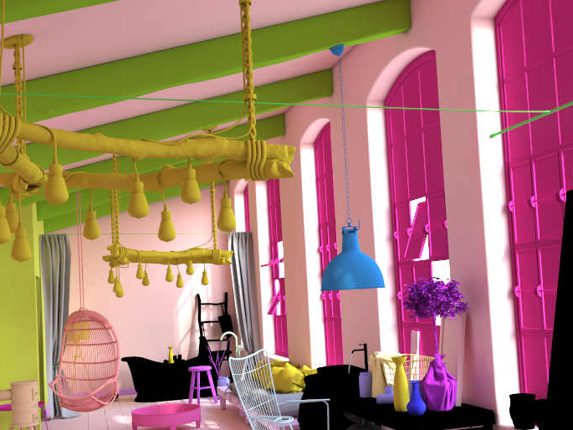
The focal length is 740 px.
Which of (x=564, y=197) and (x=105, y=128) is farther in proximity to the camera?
(x=105, y=128)

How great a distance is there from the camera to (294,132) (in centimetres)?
975

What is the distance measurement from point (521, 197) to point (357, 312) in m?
2.90

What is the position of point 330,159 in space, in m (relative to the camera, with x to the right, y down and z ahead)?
(0.54, -0.67, 9.02)

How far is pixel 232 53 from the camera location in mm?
5829

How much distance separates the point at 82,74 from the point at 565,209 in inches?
138

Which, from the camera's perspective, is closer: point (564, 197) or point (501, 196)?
point (564, 197)

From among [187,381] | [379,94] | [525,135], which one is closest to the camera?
[525,135]

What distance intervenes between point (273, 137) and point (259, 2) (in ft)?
16.2

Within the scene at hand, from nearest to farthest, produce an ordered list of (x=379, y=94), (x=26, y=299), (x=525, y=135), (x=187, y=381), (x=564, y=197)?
(x=564, y=197)
(x=525, y=135)
(x=379, y=94)
(x=26, y=299)
(x=187, y=381)

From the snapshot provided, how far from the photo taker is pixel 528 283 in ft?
16.5

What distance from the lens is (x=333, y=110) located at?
8224 millimetres

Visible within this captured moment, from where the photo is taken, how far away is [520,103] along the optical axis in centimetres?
512

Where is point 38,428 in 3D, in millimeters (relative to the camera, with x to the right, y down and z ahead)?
(-3306, 2844, 9792)

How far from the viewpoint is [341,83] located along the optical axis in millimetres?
7951

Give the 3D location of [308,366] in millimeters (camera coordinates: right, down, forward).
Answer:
(278, 1936, 9376)

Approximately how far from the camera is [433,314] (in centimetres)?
516

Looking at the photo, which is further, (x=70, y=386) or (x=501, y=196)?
(x=70, y=386)

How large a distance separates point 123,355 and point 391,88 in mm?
8221

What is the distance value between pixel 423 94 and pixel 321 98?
6.40ft

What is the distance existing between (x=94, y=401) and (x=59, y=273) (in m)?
2.80

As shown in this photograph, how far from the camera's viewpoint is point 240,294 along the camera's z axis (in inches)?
474

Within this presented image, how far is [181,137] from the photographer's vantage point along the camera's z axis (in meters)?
9.57
